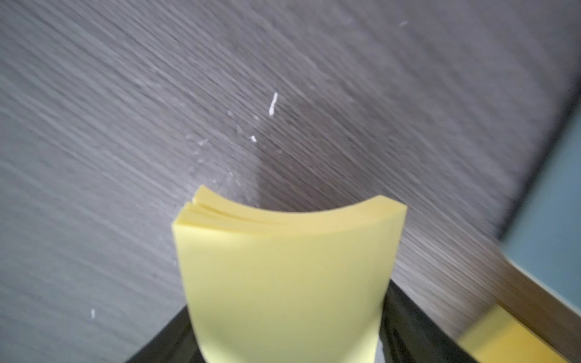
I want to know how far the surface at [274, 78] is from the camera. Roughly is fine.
approx. 9 centimetres
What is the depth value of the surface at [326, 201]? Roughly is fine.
approx. 11 centimetres
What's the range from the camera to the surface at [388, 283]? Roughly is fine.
approx. 9 centimetres
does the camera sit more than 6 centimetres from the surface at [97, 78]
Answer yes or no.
yes
